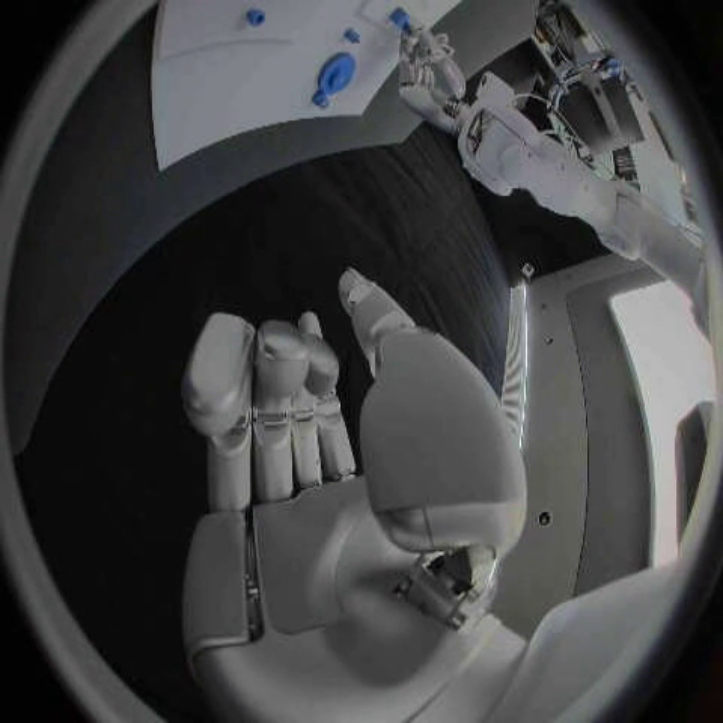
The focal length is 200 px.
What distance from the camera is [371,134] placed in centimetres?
42.1

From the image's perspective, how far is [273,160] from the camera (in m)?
0.280

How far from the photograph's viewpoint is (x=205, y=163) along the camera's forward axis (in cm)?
17.2

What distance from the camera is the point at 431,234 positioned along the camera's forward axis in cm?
110.5

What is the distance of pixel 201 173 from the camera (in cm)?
18.0

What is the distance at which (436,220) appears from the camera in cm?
116.9

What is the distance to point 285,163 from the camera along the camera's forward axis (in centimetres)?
31.2

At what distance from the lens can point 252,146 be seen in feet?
0.704

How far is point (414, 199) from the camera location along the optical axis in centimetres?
105.4
